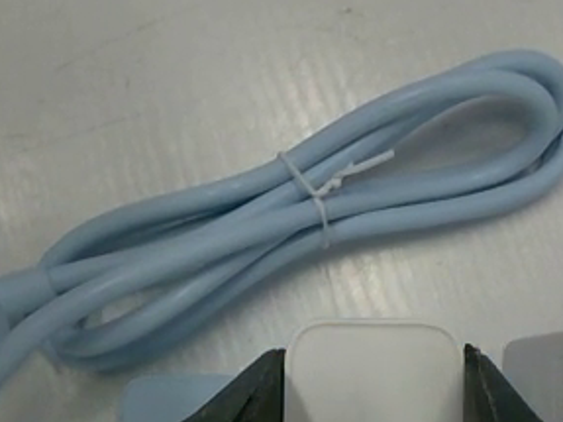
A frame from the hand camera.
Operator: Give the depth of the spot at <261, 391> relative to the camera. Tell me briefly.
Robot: Its depth is about 120 mm.
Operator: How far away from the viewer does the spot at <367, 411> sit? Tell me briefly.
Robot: Roughly 132 mm.
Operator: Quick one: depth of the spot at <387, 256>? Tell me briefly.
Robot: The camera is 244 mm from the spot at <387, 256>.
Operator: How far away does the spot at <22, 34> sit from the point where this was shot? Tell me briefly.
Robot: The spot at <22, 34> sits about 263 mm away.
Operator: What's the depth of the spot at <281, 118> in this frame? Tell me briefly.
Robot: The spot at <281, 118> sits about 255 mm away.
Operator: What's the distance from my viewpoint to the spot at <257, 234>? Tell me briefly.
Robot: That's 216 mm.
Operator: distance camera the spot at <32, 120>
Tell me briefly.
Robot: It's 257 mm away.
